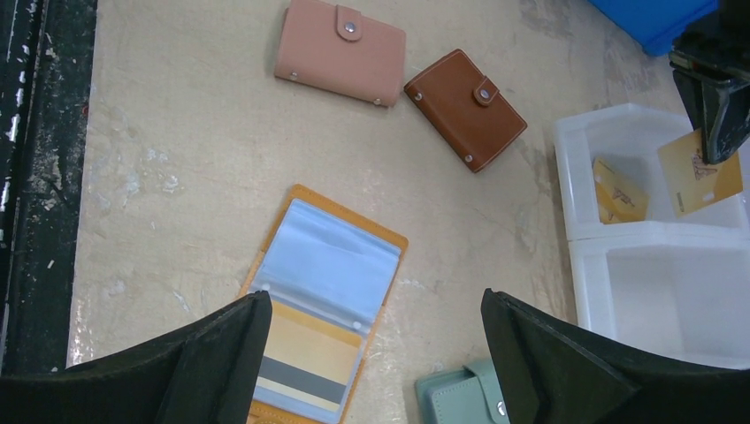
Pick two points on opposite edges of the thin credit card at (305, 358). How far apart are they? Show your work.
Real size ~ 5.4 cm
Edges: (292, 398), (320, 319)
Size in pixels = sqrt((320 - 292)**2 + (398 - 319)**2) = 84 px
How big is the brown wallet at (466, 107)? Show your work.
Real size ~ 10.2 cm
Edges: (431, 65), (501, 150)
Size in pixels = sqrt((501 - 431)**2 + (150 - 65)**2) = 110 px
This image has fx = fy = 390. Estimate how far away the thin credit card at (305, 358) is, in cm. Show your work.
Depth = focal length * real size / size in pixels = 390 * 5.4 / 84 = 25.1 cm
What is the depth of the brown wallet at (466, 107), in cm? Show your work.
Depth = focal length * real size / size in pixels = 390 * 10.2 / 110 = 36.2 cm
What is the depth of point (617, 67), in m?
0.49
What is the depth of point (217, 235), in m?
0.27
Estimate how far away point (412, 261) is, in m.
0.32
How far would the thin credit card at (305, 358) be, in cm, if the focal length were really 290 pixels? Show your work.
Depth = focal length * real size / size in pixels = 290 * 5.4 / 84 = 18.6 cm
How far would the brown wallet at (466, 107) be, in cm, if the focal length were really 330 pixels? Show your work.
Depth = focal length * real size / size in pixels = 330 * 10.2 / 110 = 30.6 cm
